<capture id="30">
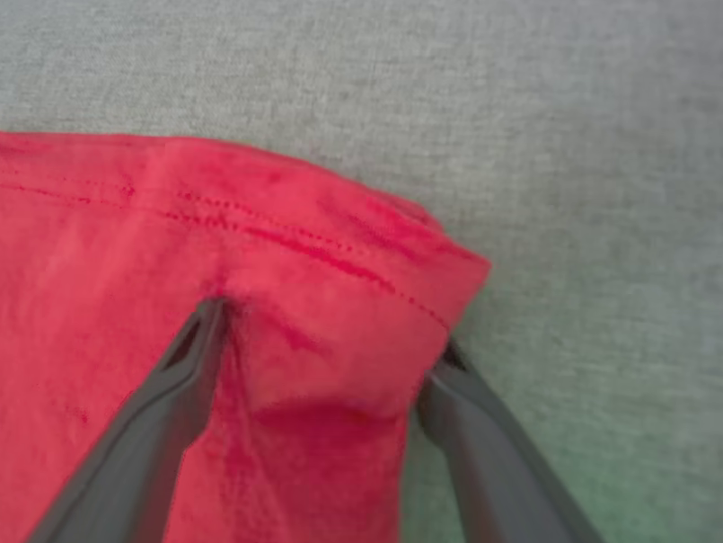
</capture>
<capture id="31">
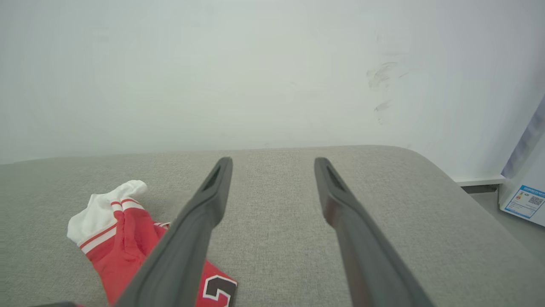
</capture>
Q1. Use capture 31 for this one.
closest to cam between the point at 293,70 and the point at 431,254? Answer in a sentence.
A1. Looking at the point at 293,70 and the point at 431,254, the camera sits closer to the point at 431,254.

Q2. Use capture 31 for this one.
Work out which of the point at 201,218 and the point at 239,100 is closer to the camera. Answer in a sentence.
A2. Of the point at 201,218 and the point at 239,100, the camera is closer to the point at 201,218.

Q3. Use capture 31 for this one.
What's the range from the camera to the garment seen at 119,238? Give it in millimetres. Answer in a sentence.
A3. From the lens, the garment seen at 119,238 is about 190 mm away.

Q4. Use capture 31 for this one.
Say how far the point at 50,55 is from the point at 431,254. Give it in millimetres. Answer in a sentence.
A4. The estimated distance from the point at 431,254 to the point at 50,55 is 951 mm.

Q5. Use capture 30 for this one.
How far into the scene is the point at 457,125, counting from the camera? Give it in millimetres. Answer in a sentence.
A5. The camera sees the point at 457,125 at a depth of 105 mm.

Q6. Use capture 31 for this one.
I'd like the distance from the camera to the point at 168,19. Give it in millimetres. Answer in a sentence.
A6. The point at 168,19 appears at a camera distance of 511 mm.

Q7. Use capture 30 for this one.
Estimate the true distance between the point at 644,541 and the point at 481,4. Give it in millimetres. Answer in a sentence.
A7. Going straight from the point at 644,541 to the point at 481,4 covers 120 mm.

